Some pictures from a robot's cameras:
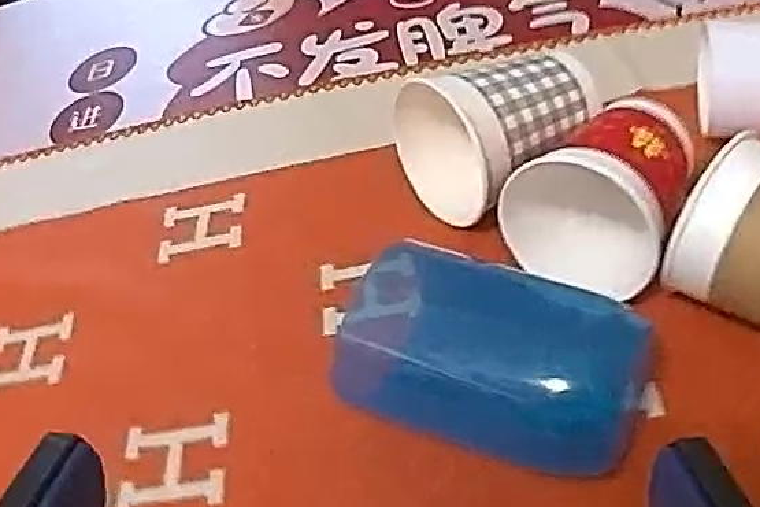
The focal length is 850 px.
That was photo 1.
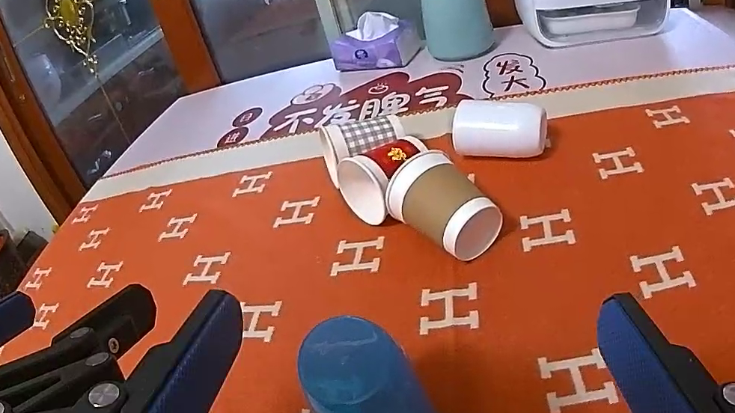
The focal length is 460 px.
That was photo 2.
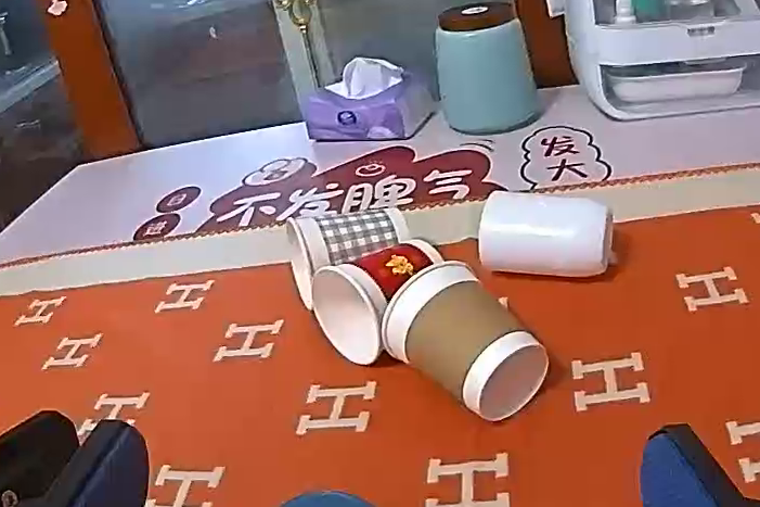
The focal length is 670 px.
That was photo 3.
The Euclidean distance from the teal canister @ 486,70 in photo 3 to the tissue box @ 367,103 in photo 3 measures 15.5 cm.
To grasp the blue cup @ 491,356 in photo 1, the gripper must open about 6.8 cm.
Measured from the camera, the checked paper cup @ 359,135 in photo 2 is 49.5 cm away.
